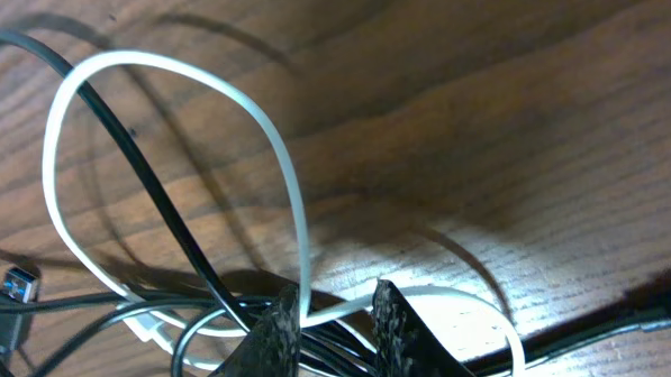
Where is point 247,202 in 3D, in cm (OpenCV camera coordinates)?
(-3.0, 0.5, 12.3)

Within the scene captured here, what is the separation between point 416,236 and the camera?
0.364ft

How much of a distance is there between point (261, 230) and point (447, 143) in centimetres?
6.6

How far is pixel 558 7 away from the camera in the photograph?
0.091m

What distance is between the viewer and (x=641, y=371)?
103 mm

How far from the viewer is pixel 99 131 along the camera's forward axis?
0.433 feet

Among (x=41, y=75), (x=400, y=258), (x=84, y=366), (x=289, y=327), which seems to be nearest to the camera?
(x=289, y=327)

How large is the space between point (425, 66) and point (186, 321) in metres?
0.123

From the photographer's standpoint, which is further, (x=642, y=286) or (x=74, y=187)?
(x=74, y=187)

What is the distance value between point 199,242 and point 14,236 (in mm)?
92

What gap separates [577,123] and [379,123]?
0.051 metres

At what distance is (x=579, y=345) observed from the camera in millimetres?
103

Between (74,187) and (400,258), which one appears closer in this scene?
(400,258)

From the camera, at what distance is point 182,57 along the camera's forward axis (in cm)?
11.8

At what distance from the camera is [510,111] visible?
0.098m

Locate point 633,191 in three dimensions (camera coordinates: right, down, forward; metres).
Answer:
(0.077, 0.001, 0.095)

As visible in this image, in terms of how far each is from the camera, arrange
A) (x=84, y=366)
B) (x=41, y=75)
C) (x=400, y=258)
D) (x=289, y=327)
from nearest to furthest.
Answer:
(x=289, y=327) < (x=400, y=258) < (x=41, y=75) < (x=84, y=366)

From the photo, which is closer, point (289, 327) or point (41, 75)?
point (289, 327)

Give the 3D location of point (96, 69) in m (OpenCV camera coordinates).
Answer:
(-0.081, -0.041, 0.122)

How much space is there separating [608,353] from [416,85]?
94 millimetres

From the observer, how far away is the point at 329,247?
11.9 centimetres

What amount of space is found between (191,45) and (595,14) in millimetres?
113

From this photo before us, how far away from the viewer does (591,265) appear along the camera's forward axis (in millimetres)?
101
